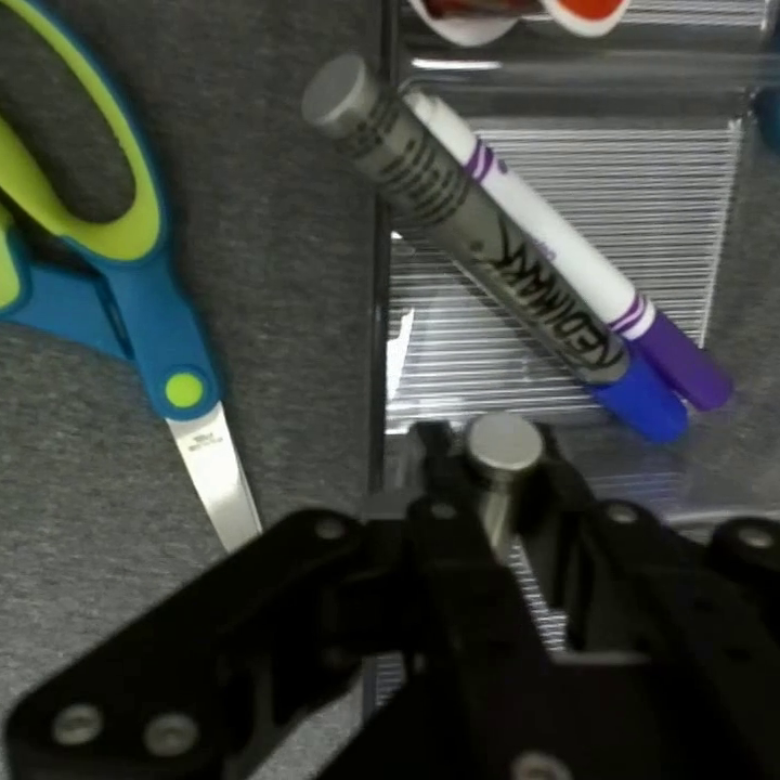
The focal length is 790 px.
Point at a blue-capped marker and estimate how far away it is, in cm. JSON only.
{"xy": [355, 109], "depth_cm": 13.4}
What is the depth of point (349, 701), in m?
0.276
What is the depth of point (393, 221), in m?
0.221
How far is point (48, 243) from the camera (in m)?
0.204
